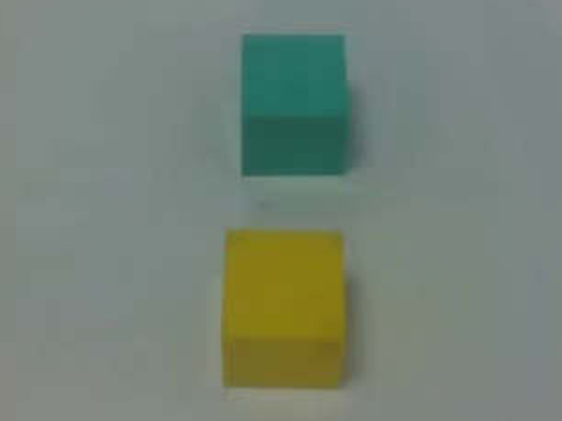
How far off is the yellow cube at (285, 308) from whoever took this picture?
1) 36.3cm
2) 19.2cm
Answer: 1
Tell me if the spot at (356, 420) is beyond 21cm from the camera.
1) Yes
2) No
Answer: 1
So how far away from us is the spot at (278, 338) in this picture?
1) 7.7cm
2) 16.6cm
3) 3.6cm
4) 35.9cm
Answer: 4
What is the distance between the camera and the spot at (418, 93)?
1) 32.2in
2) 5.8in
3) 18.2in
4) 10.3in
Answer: 3
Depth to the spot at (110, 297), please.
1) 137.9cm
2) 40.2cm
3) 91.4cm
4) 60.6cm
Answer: 2
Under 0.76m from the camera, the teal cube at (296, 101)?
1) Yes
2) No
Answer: 1
